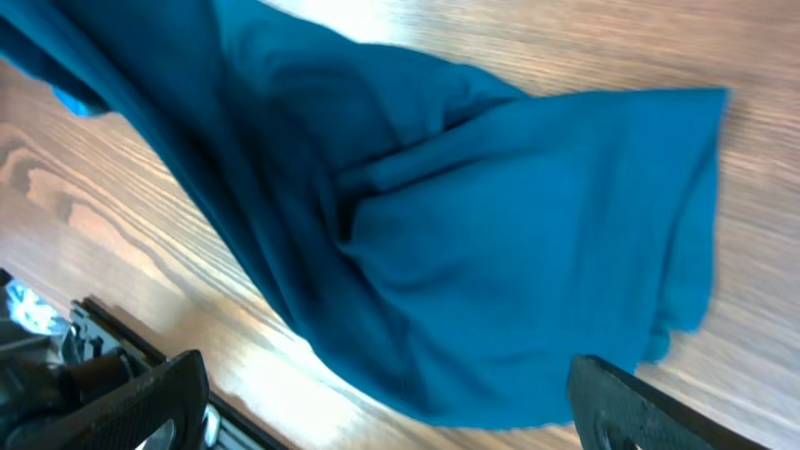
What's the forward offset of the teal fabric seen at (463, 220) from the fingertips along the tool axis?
18.5 centimeters or so.

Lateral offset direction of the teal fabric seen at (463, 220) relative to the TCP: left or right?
Right for the teal fabric seen at (463, 220).

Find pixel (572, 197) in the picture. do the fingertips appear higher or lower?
The fingertips are lower in the picture.

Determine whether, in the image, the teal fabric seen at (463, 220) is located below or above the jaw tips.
The teal fabric seen at (463, 220) appears above the jaw tips in the image.

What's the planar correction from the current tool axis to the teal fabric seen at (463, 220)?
Move 4.5 centimeters to the right and 4.3 centimeters down.

